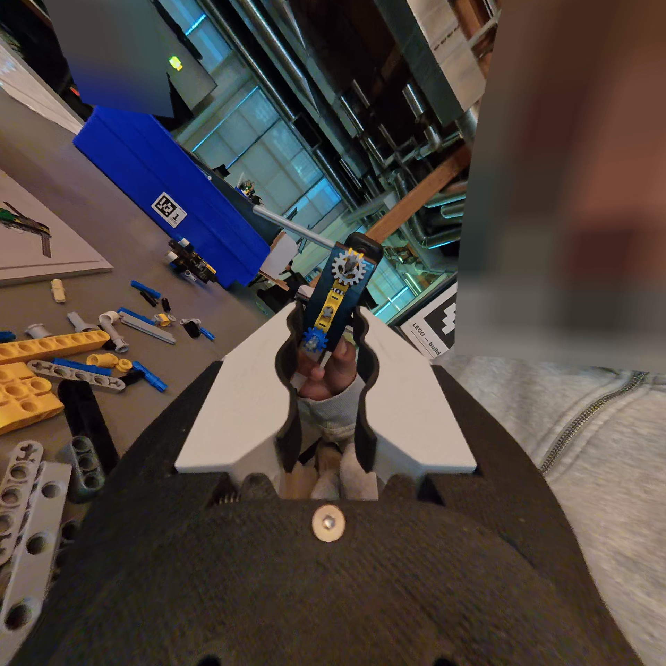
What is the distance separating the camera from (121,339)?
171 millimetres

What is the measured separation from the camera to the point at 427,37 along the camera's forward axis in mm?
2025

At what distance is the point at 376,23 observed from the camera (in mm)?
2932

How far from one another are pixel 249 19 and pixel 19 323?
585.6 cm

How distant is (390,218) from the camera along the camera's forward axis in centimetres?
288.2

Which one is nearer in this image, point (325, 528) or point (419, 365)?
point (325, 528)

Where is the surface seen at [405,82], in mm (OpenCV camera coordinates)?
(819, -2837, 3163)

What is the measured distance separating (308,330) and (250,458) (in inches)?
3.40

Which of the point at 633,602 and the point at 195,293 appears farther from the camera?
the point at 195,293

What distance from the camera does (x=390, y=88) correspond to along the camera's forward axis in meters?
3.355

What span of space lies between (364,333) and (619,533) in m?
0.192

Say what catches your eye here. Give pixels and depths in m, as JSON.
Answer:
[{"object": "blue bin", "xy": [173, 187], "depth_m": 0.403}, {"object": "small lego assembly", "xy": [333, 306], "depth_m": 0.143}, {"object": "long grey axle", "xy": [295, 228], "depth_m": 0.142}, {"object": "grey gear", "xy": [349, 267], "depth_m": 0.135}, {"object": "blue gear", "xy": [314, 340], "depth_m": 0.145}]

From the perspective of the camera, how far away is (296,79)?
13.282 feet

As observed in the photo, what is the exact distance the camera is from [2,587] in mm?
73

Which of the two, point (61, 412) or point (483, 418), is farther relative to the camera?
point (61, 412)

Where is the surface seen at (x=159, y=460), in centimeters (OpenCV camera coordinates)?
(-4.0, 2.9, 6.4)

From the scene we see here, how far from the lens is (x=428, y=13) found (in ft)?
6.530

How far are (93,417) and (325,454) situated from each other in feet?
0.828
